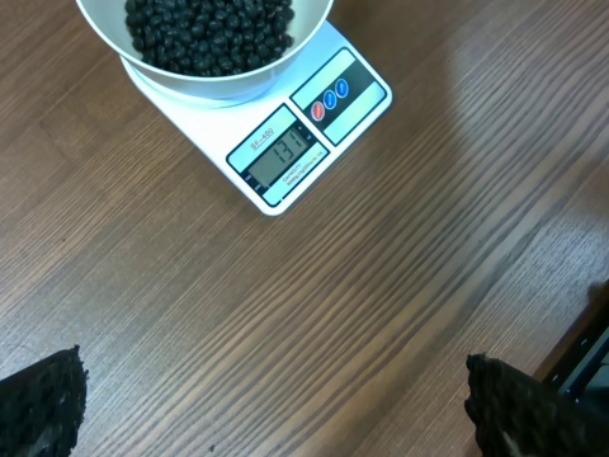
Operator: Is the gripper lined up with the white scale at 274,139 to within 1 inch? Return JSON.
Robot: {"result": true}
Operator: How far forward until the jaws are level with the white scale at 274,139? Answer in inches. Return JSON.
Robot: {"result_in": 10.0}
